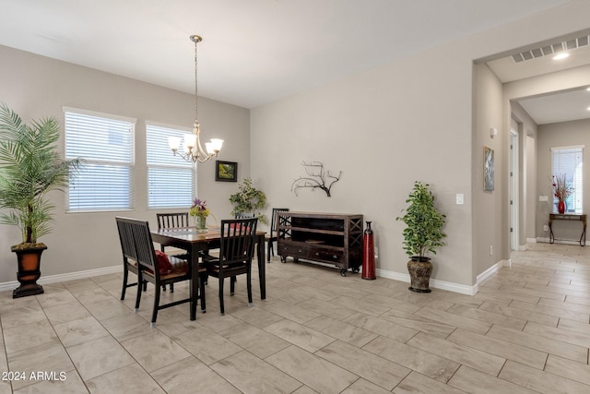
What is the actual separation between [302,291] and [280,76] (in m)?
3.17

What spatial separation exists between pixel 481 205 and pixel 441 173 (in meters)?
0.69

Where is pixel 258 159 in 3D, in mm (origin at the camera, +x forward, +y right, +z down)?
(6398, -740, -768)

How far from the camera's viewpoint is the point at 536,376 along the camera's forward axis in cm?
199

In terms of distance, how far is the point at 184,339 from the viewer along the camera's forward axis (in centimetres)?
251

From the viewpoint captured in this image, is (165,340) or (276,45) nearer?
(165,340)

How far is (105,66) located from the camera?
4.41 metres

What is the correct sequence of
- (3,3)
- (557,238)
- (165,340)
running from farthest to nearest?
1. (557,238)
2. (3,3)
3. (165,340)

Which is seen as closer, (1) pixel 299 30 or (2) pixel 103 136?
(1) pixel 299 30

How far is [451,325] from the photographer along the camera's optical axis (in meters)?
2.76

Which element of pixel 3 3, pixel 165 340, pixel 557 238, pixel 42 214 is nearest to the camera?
pixel 165 340

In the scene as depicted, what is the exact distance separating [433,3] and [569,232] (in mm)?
7254

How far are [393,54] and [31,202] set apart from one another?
477 cm

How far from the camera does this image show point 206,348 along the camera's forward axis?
2359mm

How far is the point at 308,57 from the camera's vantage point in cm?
418

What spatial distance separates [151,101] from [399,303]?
4674 millimetres

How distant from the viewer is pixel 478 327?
272 centimetres

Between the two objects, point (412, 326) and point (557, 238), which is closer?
point (412, 326)

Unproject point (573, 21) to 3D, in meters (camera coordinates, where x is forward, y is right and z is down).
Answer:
(2.90, 2.57, -1.61)

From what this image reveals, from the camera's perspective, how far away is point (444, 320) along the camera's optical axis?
287 centimetres

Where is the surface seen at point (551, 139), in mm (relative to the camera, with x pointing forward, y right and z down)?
(7555, 6158, -1371)

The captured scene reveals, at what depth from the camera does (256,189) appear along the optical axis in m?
6.42

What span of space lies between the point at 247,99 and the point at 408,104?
3.05 meters
